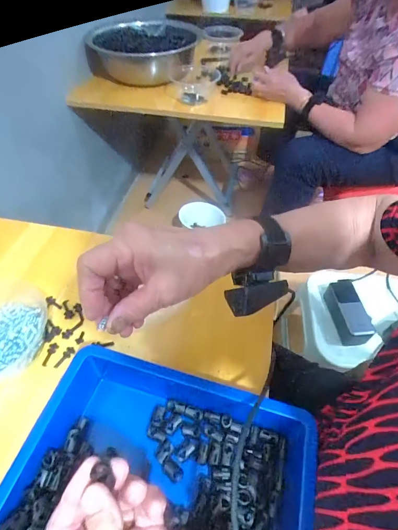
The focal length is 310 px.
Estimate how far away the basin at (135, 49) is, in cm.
91.6
